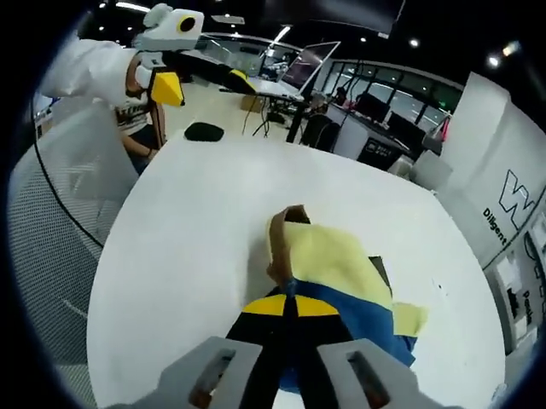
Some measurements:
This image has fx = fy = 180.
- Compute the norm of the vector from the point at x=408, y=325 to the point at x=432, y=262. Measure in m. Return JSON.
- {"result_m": 0.30}
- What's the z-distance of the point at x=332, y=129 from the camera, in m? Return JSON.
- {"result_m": 2.23}
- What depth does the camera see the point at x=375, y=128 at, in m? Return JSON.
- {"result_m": 2.02}
